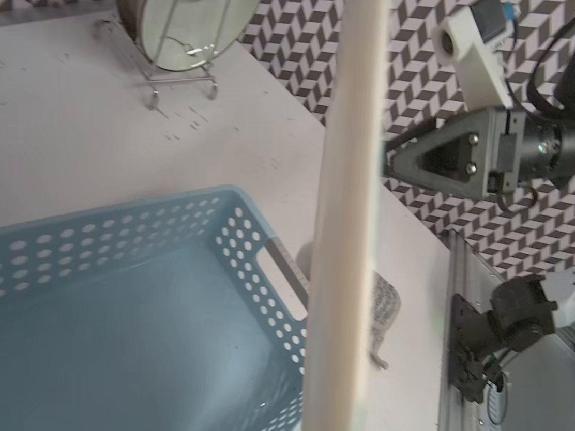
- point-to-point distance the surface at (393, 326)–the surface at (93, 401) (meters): 0.391
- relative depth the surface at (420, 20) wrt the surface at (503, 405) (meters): 0.084
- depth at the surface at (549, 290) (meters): 0.436
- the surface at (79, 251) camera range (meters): 0.277
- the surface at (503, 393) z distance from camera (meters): 0.531
